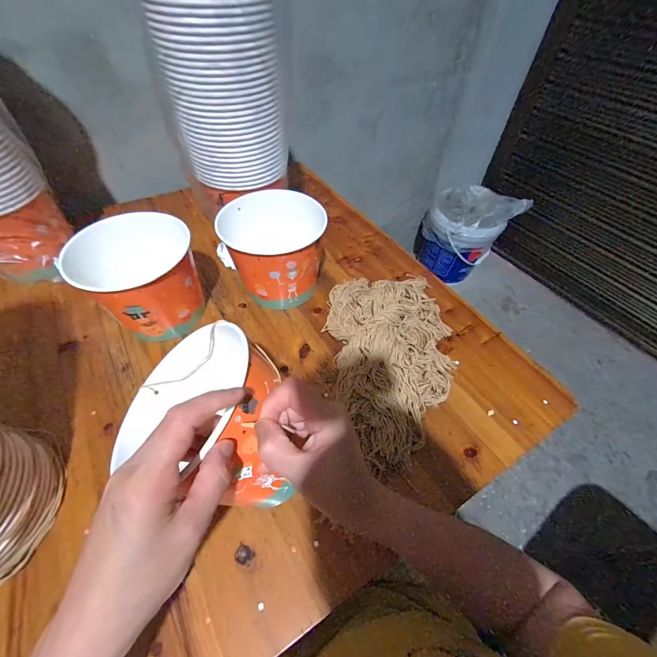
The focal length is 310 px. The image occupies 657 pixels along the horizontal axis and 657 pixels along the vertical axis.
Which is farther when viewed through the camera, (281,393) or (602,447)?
(602,447)

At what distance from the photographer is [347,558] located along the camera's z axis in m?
0.326

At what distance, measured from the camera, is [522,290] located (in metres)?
1.504

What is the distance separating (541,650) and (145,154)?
3.379 feet

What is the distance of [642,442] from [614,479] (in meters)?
0.194

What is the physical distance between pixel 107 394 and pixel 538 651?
1.781 feet

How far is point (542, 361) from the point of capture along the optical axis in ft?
4.492

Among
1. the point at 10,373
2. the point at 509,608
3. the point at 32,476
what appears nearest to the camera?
the point at 509,608

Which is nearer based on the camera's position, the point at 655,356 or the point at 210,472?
the point at 210,472

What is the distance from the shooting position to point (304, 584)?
316 mm

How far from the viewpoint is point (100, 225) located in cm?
43.8

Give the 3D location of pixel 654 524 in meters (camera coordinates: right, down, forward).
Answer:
(1.007, 0.607, 0.946)

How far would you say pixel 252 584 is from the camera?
31.5 cm

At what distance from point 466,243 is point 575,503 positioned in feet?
3.211

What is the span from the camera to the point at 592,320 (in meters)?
1.338

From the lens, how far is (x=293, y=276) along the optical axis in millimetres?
469

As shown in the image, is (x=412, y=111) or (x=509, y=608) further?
(x=412, y=111)

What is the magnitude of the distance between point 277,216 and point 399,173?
0.933m

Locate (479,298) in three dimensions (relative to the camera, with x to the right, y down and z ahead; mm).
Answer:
(777, -155, 1576)

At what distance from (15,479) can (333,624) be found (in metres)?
0.351

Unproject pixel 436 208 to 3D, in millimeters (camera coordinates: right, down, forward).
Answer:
(465, -518, 1319)

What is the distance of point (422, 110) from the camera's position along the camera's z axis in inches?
41.68

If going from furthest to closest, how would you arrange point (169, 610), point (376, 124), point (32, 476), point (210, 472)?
point (376, 124)
point (32, 476)
point (169, 610)
point (210, 472)
